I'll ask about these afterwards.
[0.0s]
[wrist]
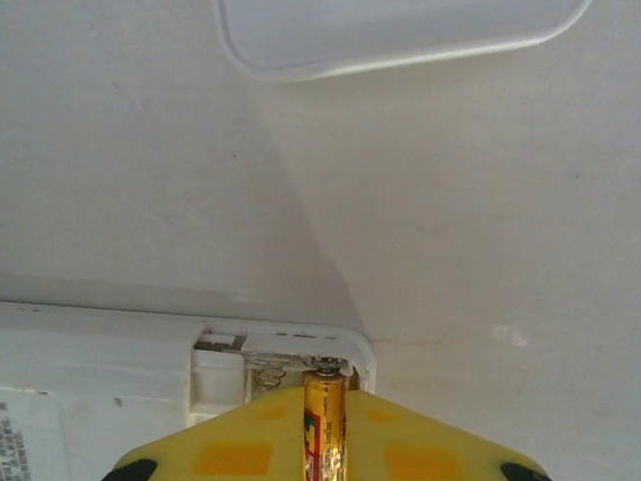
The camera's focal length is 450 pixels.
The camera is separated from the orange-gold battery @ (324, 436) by 8.7 centimetres.
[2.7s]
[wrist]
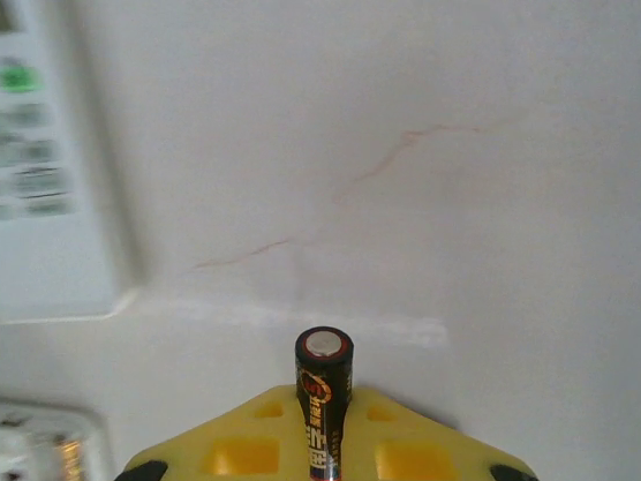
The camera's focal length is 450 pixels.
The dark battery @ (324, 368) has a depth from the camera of 7.6 centimetres.
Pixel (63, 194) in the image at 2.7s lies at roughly 13.9 centimetres from the camera.
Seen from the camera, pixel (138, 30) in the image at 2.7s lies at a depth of 13.7 centimetres.
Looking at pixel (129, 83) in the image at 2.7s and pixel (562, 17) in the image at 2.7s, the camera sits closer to pixel (562, 17) in the image at 2.7s.
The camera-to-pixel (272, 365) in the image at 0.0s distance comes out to 8.6 centimetres.
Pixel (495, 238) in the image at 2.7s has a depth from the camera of 14.1 centimetres.
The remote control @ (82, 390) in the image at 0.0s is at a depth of 8.8 centimetres.
